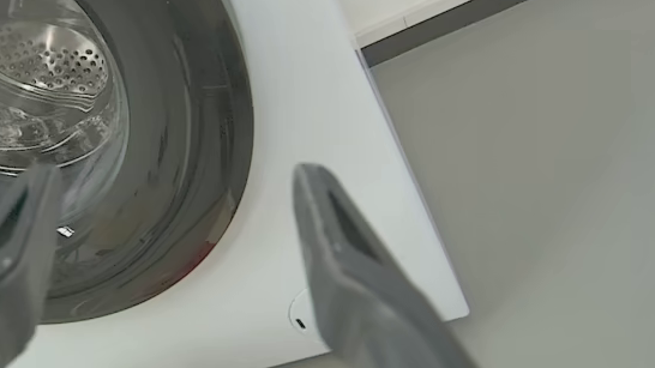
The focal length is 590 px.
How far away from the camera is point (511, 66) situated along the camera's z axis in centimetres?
100.3

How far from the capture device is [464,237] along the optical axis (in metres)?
0.799

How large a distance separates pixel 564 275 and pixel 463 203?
0.527ft

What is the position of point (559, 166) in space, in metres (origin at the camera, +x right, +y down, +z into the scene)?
(0.276, -0.025, 0.829)

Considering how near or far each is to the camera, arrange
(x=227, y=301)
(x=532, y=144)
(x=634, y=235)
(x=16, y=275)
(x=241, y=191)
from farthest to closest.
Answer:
(x=532, y=144) > (x=634, y=235) > (x=227, y=301) > (x=241, y=191) > (x=16, y=275)

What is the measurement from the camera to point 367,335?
0.279 feet

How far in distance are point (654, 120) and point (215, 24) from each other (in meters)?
0.643

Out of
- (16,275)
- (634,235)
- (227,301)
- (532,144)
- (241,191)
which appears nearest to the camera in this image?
(16,275)

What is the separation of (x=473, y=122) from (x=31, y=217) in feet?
2.941

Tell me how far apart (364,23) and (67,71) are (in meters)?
0.681

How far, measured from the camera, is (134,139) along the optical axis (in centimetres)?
46.1

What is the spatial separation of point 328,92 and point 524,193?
0.417m

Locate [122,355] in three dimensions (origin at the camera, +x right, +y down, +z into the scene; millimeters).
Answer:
(-237, 203, 671)

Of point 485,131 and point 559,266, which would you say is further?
point 485,131

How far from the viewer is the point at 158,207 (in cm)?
49.0

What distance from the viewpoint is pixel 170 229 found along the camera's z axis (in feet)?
1.639

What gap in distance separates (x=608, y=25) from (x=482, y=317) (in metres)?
0.526

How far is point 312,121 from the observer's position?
19.66 inches

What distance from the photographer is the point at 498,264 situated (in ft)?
2.481

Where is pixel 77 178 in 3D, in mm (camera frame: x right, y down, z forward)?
(-236, -5, 530)

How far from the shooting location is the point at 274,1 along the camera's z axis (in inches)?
16.88

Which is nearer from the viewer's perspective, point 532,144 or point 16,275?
point 16,275
